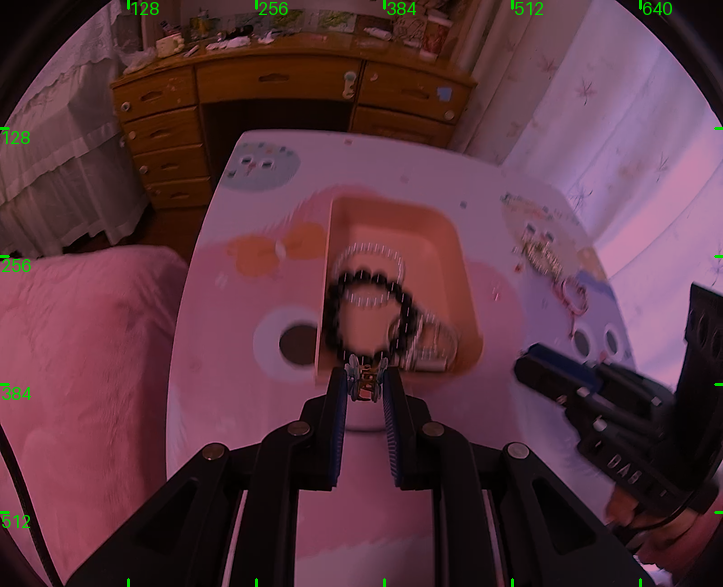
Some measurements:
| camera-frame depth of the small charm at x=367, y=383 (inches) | 4.8 |
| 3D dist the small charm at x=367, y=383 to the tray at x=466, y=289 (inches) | 6.1 |
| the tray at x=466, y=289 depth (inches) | 9.3 |
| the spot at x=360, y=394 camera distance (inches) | 5.1 |
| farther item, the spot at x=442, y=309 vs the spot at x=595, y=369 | spot at x=442, y=309 |
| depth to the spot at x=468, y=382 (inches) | 9.6 |
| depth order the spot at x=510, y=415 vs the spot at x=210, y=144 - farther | spot at x=210, y=144 |
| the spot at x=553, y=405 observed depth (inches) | 9.7 |
